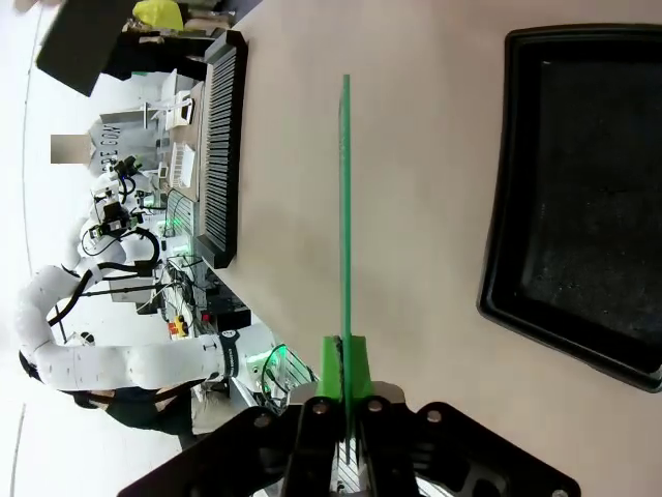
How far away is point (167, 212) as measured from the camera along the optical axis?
264.2 cm

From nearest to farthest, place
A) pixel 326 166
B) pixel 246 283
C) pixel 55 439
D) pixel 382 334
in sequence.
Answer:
pixel 382 334 → pixel 326 166 → pixel 246 283 → pixel 55 439

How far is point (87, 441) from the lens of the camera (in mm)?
2662

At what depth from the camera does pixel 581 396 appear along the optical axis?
0.638ft

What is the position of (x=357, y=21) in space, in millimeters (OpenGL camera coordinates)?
(28, 263, -360)

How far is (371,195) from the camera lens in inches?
14.67

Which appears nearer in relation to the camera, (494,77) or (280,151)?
(494,77)

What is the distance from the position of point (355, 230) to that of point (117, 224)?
0.798 meters

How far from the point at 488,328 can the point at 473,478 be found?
0.191m

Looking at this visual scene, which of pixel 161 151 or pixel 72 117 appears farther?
pixel 72 117

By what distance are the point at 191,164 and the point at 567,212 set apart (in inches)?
71.03

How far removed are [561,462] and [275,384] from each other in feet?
2.701

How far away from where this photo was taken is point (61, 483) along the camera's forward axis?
84.59 inches

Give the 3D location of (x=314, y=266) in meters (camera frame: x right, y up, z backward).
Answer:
(-0.023, -0.013, -0.482)

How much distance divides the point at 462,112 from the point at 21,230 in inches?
221.49

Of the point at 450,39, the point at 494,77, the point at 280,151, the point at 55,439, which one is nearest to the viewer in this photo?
the point at 494,77

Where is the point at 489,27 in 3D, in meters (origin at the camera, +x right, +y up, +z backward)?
(0.119, 0.173, -0.228)

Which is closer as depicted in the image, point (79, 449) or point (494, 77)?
point (494, 77)

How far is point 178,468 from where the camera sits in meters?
0.083

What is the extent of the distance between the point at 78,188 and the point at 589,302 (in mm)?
5467

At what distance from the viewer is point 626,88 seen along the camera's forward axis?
0.485ft

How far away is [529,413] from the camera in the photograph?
0.230 metres

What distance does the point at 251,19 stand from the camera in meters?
0.627
